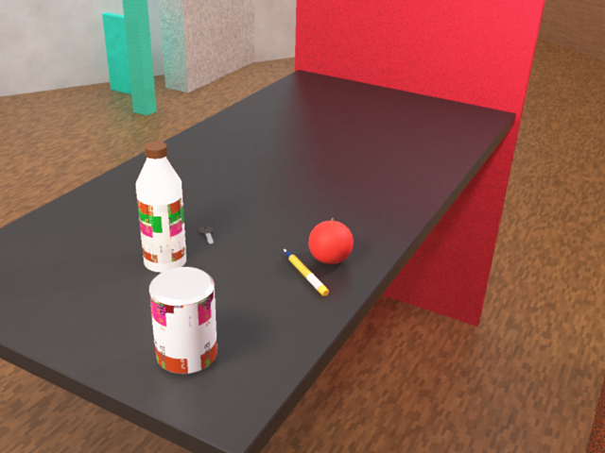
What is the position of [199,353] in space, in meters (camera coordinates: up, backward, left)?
(-0.149, -0.811, 0.121)

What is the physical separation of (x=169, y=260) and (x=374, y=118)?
72.3 cm

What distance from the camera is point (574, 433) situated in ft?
5.240

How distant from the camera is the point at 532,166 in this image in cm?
285.3

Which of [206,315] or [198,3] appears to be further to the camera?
[198,3]

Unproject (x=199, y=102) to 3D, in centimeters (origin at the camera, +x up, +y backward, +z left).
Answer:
(60.9, -337.9, 50.3)

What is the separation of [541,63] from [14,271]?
147.94 inches

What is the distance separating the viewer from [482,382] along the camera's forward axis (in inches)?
68.28

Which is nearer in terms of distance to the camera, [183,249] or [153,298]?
[153,298]

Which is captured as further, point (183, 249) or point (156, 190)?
point (183, 249)

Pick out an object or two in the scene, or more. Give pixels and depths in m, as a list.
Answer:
- marker (307, 274): 0.996 m
- bottle (161, 211): 0.956 m

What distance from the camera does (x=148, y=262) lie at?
1006 millimetres

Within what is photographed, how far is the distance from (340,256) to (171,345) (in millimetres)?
312

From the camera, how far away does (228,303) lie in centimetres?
94.7

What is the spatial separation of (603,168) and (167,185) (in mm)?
2396

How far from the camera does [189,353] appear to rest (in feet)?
2.637

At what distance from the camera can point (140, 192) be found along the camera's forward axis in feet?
3.114

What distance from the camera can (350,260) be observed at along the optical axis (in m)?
1.048
